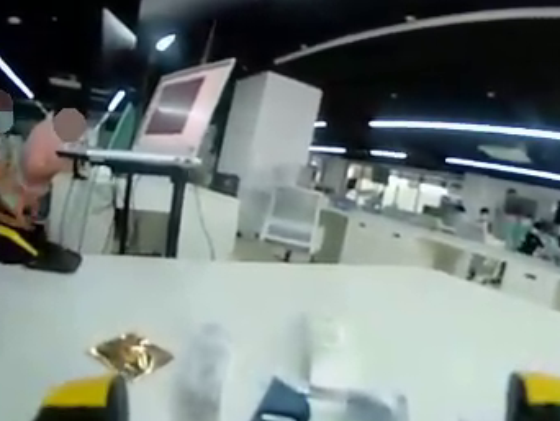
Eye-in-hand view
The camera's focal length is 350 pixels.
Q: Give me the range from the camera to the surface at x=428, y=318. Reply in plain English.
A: Looking through the camera, the surface at x=428, y=318 is about 52cm away.
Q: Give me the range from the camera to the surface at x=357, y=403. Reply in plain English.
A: Looking through the camera, the surface at x=357, y=403 is about 25cm away.
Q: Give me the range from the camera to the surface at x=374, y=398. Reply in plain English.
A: Looking through the camera, the surface at x=374, y=398 is about 26cm away.
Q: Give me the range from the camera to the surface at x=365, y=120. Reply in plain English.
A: Looking through the camera, the surface at x=365, y=120 is about 570cm away.
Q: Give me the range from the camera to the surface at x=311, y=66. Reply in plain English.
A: Looking through the camera, the surface at x=311, y=66 is about 483cm away.
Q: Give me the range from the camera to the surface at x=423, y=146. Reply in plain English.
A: Looking through the camera, the surface at x=423, y=146 is about 520cm away.
